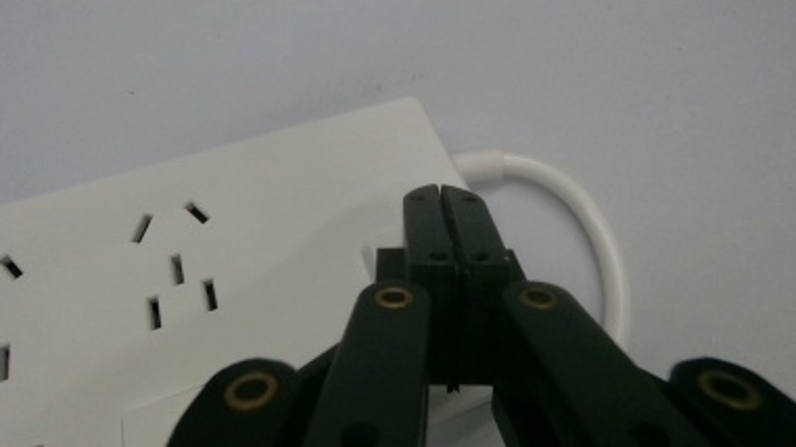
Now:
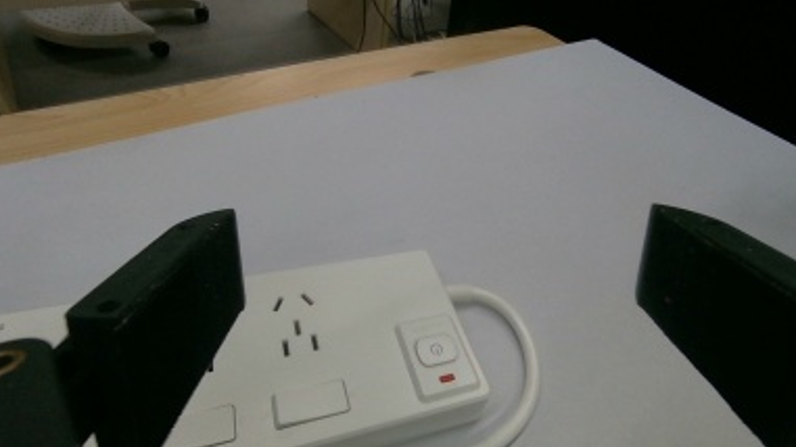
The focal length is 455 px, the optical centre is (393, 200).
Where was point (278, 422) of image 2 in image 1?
out of view
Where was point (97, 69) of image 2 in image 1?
out of view
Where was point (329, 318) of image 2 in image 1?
[235, 244]
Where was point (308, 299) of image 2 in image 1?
[198, 212]
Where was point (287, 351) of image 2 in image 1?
[157, 319]
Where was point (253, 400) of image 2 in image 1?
[88, 425]
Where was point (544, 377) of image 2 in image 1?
[635, 292]
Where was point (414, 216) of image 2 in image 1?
[400, 46]
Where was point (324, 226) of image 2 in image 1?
[253, 80]
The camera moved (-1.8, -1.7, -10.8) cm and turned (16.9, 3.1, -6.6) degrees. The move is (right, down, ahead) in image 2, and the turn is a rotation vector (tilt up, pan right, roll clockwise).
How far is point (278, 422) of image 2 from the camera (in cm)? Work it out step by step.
Match in image 1: out of view, so can't triangulate
Estimated depth ≈ 17.4 cm
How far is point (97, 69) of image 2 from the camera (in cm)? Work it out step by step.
Match in image 1: out of view, so can't triangulate
Estimated depth ≈ 155.3 cm
